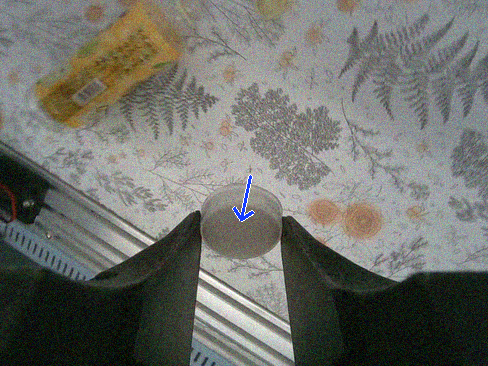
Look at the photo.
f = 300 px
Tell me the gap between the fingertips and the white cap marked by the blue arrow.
It measures 13 mm.
